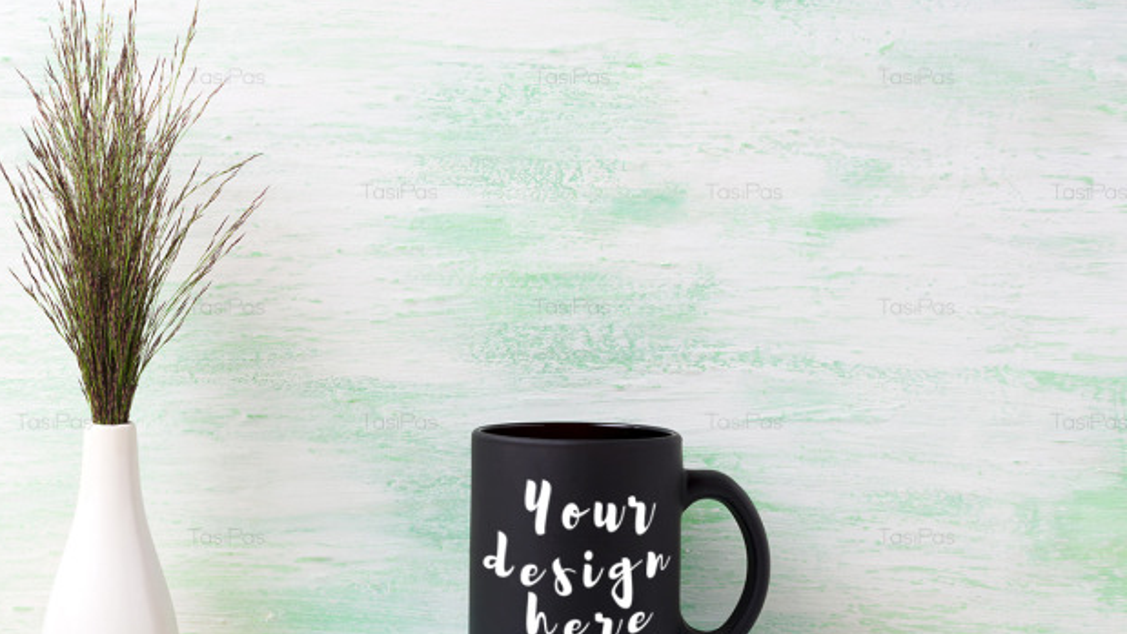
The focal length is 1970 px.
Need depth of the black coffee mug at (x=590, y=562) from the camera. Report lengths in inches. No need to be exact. about 29 inches
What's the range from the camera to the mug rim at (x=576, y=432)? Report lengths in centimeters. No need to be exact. about 80 centimeters
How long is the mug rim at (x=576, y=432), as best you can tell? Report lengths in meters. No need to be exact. about 0.08 meters
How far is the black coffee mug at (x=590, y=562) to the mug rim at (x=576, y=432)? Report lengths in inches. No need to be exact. about 3 inches
